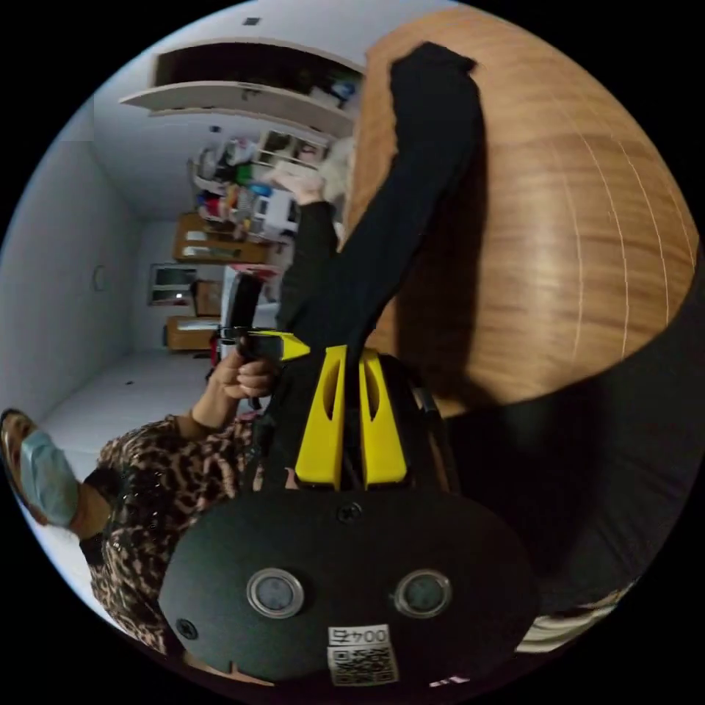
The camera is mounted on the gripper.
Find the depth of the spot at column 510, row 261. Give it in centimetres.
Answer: 16.9 cm.
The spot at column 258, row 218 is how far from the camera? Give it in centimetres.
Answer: 175.0 cm.
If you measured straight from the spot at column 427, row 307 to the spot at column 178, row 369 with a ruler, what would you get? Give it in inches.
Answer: 137.4 in.
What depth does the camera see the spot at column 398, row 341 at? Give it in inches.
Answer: 12.4 in.
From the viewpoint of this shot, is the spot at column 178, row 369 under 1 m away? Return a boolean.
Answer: False
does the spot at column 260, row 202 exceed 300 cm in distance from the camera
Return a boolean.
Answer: False
